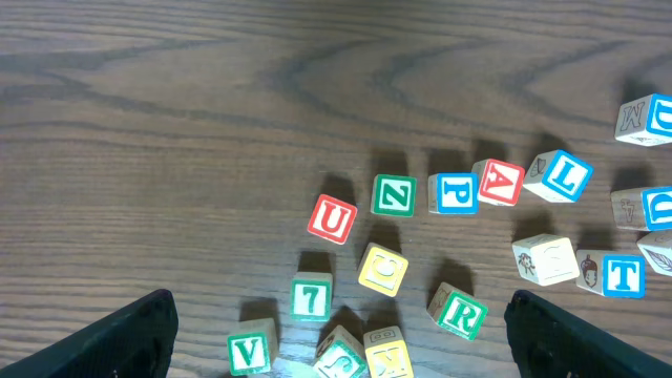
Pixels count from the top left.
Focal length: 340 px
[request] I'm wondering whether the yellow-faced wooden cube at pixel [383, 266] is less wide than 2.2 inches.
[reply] yep
